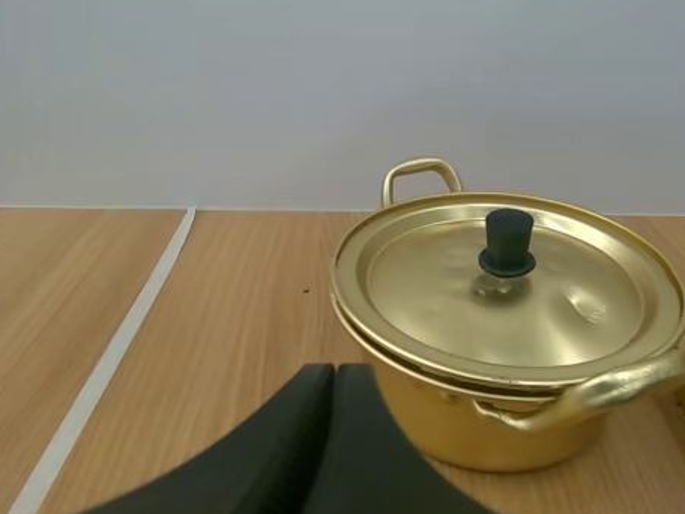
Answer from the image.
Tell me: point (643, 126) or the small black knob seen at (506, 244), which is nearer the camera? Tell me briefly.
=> The small black knob seen at (506, 244) is closest.
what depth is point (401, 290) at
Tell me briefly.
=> Somewhere near 28 centimetres.
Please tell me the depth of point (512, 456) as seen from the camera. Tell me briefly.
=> That's 26 centimetres.
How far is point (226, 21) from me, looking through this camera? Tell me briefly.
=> That's 42 centimetres.
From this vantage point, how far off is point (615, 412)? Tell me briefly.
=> 30 centimetres, roughly.
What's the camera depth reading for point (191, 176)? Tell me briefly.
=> That's 49 centimetres.
